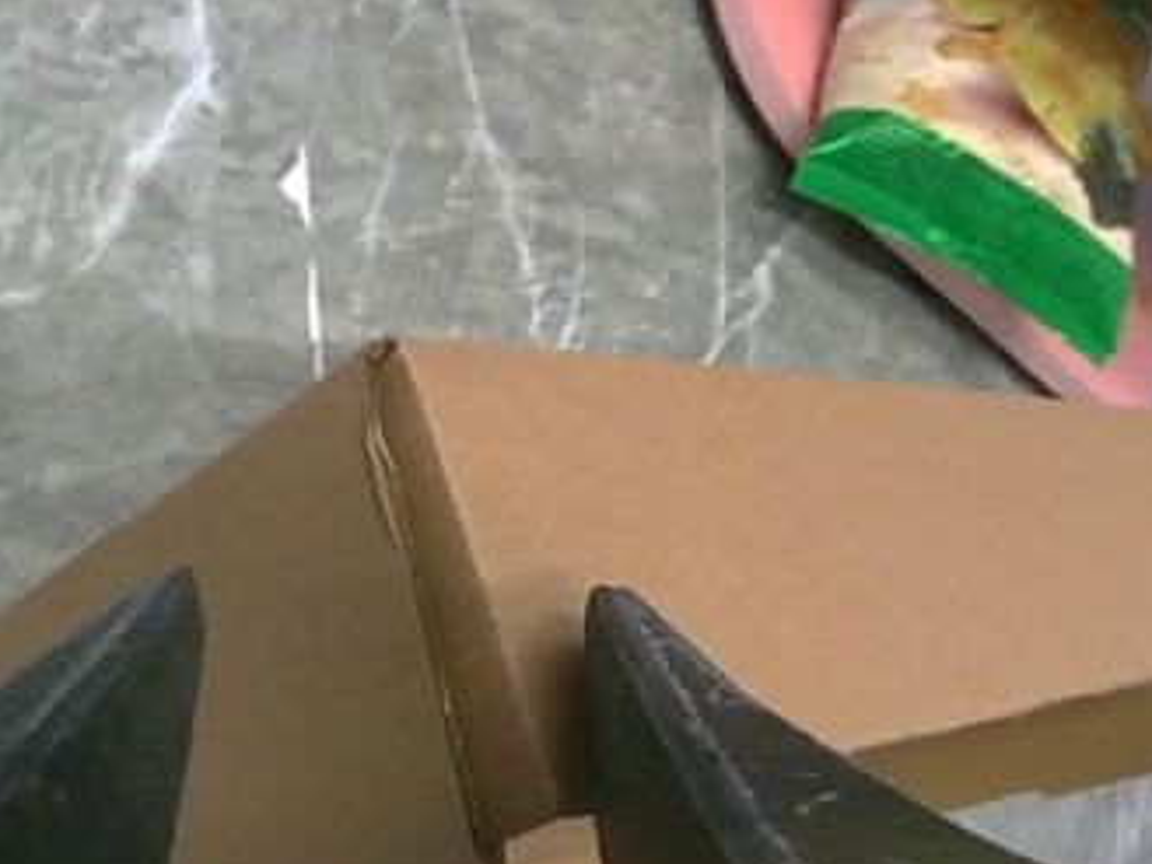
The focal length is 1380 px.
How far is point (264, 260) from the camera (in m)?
0.386
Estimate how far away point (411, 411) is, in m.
0.160
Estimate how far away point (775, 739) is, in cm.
9.8
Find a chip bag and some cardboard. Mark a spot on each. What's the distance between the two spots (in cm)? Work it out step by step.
Chip bag: pixel (985, 138), depth ~ 53.1 cm
Cardboard: pixel (999, 596), depth ~ 22.3 cm
Offset in the image plane ~ 18.8 cm
Depth offset = 53.1 - 22.3 = 30.8 cm
Total distance = sqrt(offset in the image plane**2 + depth offset**2) = sqrt(18.8**2 + 30.8**2) = 36.1 cm
